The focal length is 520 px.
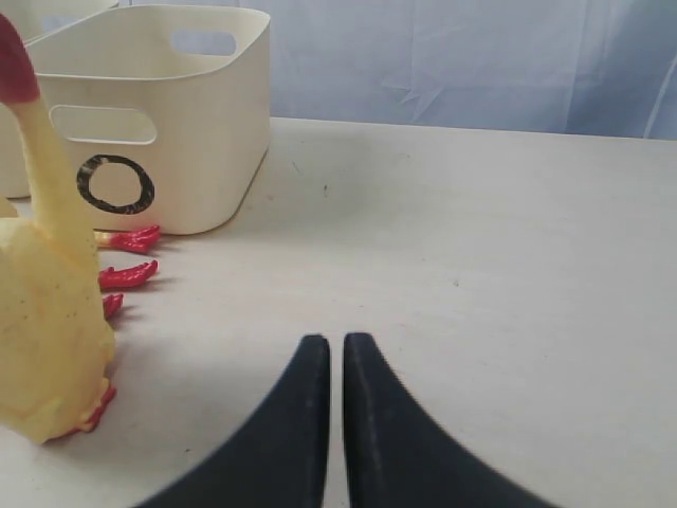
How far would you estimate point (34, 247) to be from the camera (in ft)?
0.789

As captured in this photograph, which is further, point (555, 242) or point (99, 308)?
point (555, 242)

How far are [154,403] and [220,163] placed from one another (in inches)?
7.75

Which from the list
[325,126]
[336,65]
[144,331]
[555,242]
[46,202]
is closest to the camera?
[46,202]

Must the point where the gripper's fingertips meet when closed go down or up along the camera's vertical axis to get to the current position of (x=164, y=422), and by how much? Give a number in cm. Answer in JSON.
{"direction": "down", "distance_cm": 7.9}

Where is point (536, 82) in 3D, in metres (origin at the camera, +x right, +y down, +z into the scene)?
(0.272, -0.203, 0.716)

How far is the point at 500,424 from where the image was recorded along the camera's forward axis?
30.4 cm

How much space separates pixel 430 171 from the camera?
0.565 metres

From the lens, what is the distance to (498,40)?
0.698m

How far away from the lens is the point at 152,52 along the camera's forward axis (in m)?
0.595

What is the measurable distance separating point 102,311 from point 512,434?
0.243m

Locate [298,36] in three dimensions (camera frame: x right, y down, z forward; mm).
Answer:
(-55, -278, 748)

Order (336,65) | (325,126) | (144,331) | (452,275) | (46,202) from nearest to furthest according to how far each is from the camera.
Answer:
1. (46,202)
2. (144,331)
3. (452,275)
4. (325,126)
5. (336,65)

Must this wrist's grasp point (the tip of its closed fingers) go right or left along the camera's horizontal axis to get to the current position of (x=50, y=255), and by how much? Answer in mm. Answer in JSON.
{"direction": "left", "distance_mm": 135}

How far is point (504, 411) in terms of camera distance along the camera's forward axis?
313mm

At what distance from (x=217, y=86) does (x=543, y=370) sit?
0.302m

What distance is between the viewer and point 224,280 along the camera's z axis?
409 mm

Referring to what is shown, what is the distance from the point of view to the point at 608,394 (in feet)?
1.060

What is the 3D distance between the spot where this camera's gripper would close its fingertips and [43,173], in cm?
18.1

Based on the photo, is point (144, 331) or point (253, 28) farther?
point (253, 28)

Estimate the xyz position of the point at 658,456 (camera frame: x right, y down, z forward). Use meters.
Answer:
(0.177, 0.124, 0.289)

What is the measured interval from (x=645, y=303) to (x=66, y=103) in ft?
1.456

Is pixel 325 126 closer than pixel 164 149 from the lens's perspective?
No

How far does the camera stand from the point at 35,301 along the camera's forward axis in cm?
24.1

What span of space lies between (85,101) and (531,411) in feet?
1.169

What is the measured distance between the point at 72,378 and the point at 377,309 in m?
0.201

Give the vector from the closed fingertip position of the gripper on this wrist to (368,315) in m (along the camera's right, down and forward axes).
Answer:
(0.023, 0.030, 0.258)
